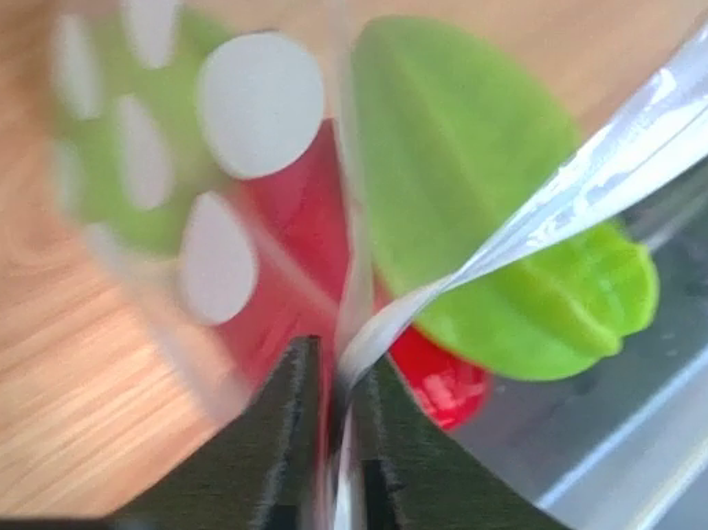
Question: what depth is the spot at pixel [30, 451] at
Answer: 14.6 inches.

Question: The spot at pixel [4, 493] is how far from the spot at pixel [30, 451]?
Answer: 0.8 inches.

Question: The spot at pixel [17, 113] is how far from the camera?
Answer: 12.9 inches.

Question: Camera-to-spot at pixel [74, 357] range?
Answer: 14.6 inches.

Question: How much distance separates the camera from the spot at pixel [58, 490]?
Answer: 15.1 inches.

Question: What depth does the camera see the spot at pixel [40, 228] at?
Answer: 13.6 inches.

